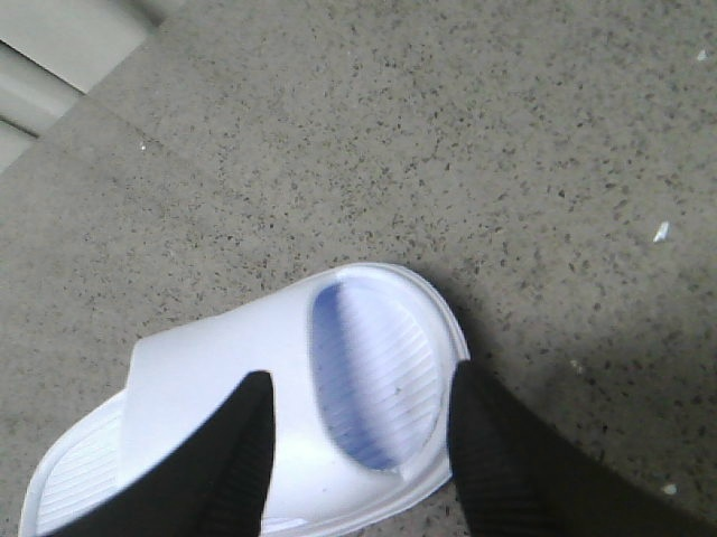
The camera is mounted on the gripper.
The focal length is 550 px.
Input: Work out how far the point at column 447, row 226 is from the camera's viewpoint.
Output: 23.0 centimeters
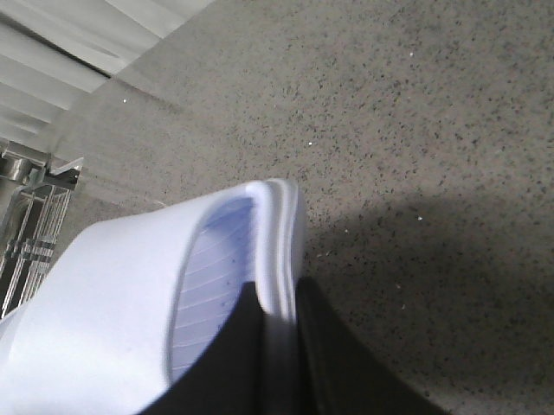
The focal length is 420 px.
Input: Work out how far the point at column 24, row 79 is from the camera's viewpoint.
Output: 95.4 centimeters
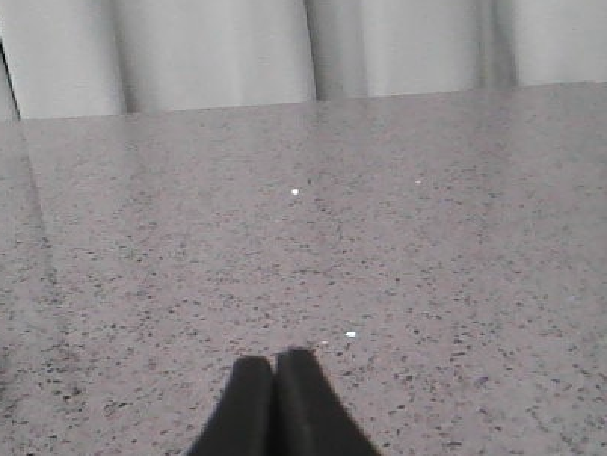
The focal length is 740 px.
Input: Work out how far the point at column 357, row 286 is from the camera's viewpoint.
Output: 33.2 centimeters
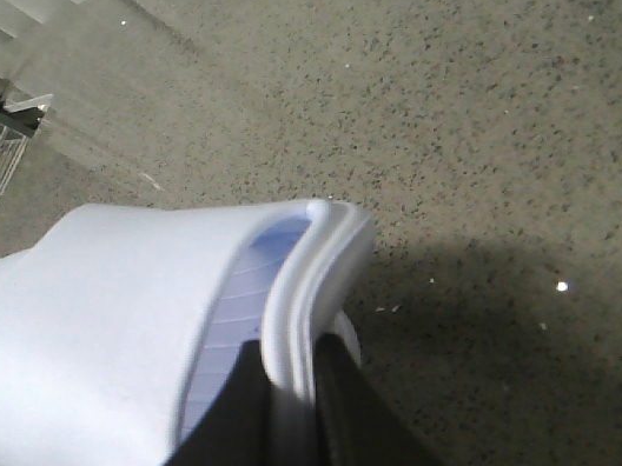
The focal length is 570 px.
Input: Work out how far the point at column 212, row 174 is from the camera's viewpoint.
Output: 41.1 centimeters
